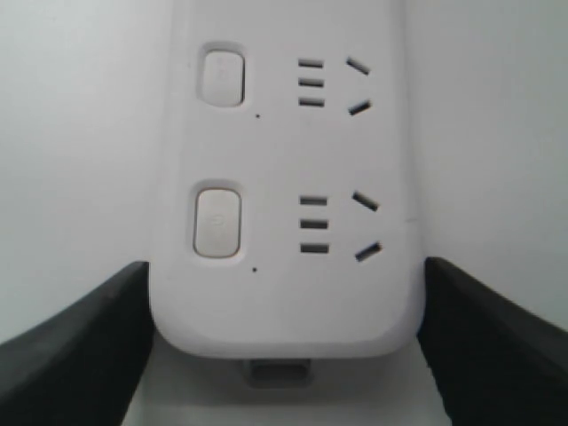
From where the camera is, is pixel (185, 390) the more distant one compared to pixel (508, 389)?
yes
Pixel (403, 365) — depth? Give it in cm. Just the number.
13.4
Determine whether pixel (56, 232) is positioned at a distance of less than 5.5 cm from the camera.
no
From this vantage point, how far off is pixel (557, 366)? Give it in cm. Just the number.
6.7
How far from the camera would you say pixel (122, 255) is? Give it in cm. Just the number.
13.2
Tell me how far into the scene pixel (149, 406) sits, measured from the camera. Give it in cm. Just the number.
12.1
